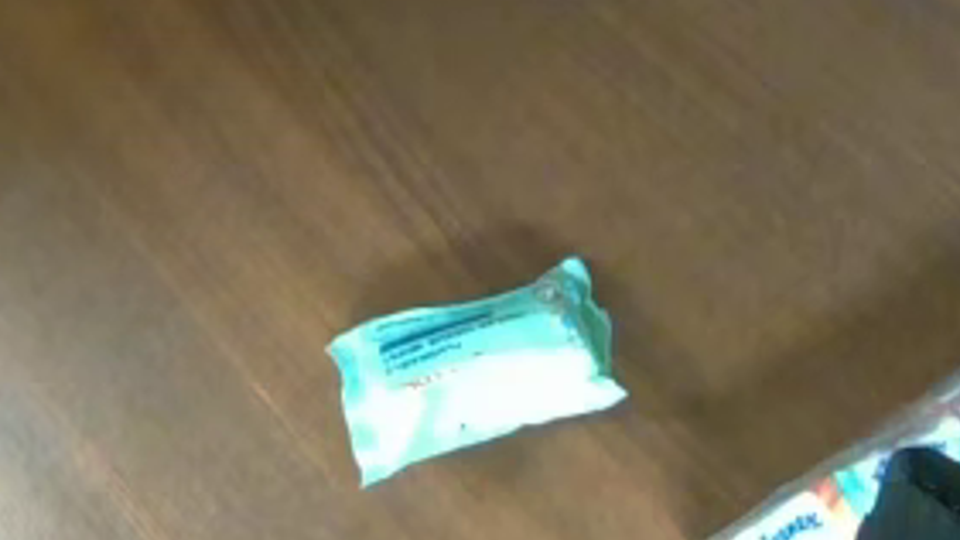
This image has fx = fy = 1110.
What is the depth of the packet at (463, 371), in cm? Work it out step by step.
Real span ≈ 11.5 cm
Edge pixels: (347, 410), (609, 324)
Apparent span = sqrt((609 - 347)^2 + (410 - 324)^2) = 276 px
Depth = focal length * real span / apparent span = 1110 * 11.5 / 276 = 46.2 cm
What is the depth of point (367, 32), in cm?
56.1
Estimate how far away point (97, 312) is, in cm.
51.7
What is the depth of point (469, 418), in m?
0.45
